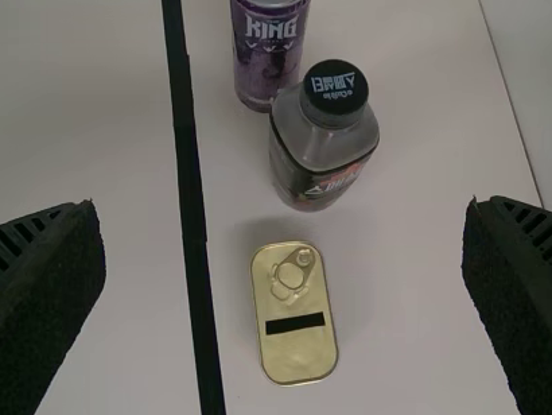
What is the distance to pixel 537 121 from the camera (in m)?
0.46

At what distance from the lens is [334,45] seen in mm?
505

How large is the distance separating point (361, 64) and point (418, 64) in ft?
0.19

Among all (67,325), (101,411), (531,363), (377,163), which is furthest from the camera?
(377,163)

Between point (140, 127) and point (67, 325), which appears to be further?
point (140, 127)

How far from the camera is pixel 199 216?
17.80 inches

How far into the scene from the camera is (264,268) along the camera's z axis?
0.40 metres

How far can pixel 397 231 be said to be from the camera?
45.5 cm

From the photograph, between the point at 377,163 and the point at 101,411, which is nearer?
the point at 101,411

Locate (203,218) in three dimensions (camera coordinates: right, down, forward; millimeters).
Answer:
(-59, 9, 452)

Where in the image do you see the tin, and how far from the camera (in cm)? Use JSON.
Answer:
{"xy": [292, 315], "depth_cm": 38.7}

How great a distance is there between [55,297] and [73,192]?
15.13 inches

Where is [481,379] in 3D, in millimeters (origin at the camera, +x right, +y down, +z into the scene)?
(167, 139, 422)

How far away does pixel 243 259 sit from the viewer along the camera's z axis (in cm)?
44.3

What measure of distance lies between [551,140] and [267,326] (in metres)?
0.29

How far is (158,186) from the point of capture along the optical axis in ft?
1.50

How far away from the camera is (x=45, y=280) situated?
0.09 m

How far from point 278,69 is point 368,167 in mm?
123
